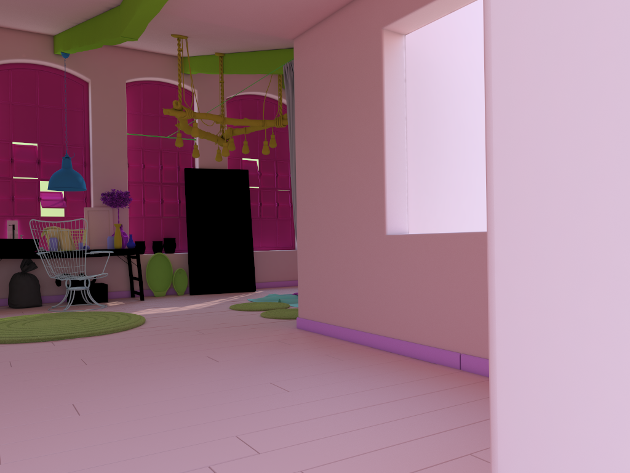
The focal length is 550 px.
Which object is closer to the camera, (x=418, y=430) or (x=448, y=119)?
(x=418, y=430)

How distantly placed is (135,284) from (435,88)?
6.27 m

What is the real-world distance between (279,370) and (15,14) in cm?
539

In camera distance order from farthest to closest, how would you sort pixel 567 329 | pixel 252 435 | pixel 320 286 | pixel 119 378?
pixel 320 286, pixel 119 378, pixel 252 435, pixel 567 329

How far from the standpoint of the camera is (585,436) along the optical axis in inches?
23.7

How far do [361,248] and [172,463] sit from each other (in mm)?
2739

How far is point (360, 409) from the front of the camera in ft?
9.39

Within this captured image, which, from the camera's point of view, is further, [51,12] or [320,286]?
[51,12]

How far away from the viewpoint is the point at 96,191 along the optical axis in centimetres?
878

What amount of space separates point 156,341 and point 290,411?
2457 mm

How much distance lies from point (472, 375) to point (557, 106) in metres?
3.17

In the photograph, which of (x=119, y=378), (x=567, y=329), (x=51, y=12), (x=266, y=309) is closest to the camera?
(x=567, y=329)

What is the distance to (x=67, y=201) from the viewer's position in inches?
344

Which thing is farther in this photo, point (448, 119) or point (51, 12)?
point (51, 12)

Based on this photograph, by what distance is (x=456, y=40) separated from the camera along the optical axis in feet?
16.0

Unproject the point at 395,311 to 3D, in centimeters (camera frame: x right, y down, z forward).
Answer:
(63, 54, 426)

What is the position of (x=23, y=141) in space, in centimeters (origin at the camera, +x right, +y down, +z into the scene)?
(-450, -156, 842)

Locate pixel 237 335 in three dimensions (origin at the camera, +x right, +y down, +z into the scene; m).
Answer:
(-0.74, 0.88, 5.20)

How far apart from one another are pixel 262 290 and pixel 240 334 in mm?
4657

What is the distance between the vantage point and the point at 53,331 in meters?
5.27

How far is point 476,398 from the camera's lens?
3.02m

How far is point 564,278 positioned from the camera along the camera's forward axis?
62 centimetres

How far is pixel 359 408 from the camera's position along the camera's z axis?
2.88m
